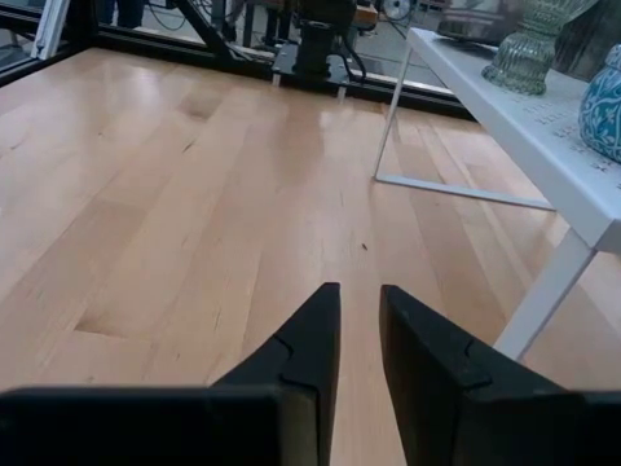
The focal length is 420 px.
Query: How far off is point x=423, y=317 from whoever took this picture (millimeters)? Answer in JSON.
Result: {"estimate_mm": 83}
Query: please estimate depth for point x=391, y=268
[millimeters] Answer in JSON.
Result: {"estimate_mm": 337}
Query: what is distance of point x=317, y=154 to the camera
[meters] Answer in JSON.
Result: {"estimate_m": 0.487}
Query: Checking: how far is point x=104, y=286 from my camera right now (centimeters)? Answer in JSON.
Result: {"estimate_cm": 27.1}
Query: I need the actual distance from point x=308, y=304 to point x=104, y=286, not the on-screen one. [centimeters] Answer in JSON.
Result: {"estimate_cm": 22.3}
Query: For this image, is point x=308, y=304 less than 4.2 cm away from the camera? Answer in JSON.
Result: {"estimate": false}
